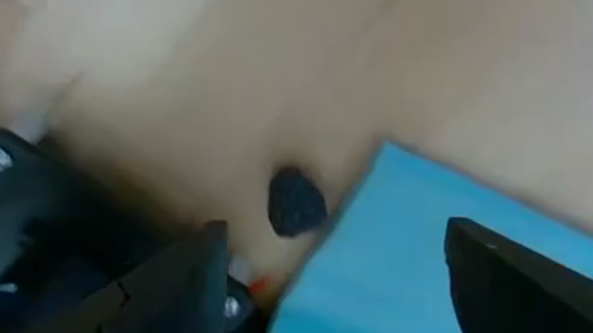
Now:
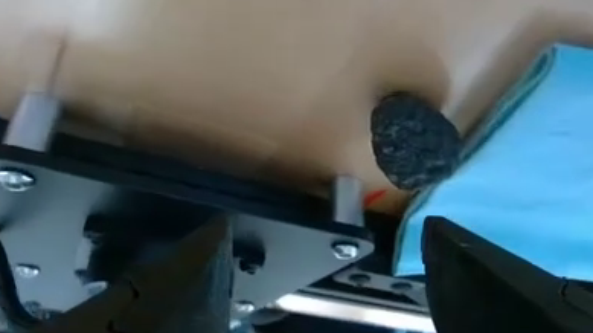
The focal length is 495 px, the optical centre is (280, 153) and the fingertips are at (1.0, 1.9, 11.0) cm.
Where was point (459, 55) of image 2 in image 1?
[329, 150]
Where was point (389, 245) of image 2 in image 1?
out of view
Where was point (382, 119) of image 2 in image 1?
[278, 186]
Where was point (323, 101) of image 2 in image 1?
[238, 171]
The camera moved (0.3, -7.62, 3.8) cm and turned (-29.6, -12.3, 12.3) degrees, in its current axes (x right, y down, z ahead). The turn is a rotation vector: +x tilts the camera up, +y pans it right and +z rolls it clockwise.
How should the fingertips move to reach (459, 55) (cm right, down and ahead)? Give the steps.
In image 1: (329, 150)
Lens distortion: small
With the camera's turn undone = (329, 150) rotated by (29.6, 12.3, -12.3) degrees = (426, -166)
Shift in y = -166 - 55 = -221 px
Pixels from centre = -166 - 153 = -319 px
Depth = (focal length × move down - pixels from centre × move ahead) / shift = (495 × (-7.62) - (-319) × 3.8) / (-221) = (-3771.9 - (-1212.2)) / (-221) = -2559.7 / (-221) = 11.6 cm
Right of the camera = (x - centre x) × depth / focal length = (459 - 280) × 11.6 / 495 = 4.2 cm
Down from the camera = (y - centre y) × depth / focal length = (55 - 153) × 11.6 / 495 = -2.3 cm
From the fingertips = (right, down, depth) - fingertips = (4.2, -2.3, 11.6) - (1.0, 1.9, 11.0) = (3.2, -4.2, 0.6) cm
Would closing now pinch that exact spot? no
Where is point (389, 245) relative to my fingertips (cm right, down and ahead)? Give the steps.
In image 1: out of view, so can't triangulate
Depth by eye ≈ 18.6 cm
Right of the camera = (x - centre x) × depth / focal length = (389 - 280) × 18.6 / 495 = 4.1 cm
Down from the camera = (y - centre y) × depth / focal length = (245 - 153) × 18.6 / 495 = 3.5 cm
From the fingertips = (right, down, depth) - fingertips = (4.1, 3.5, 18.6) - (1.0, 1.9, 11.0) = (3.1, 1.6, 7.6) cm
Would closing now pinch that exact spot? no
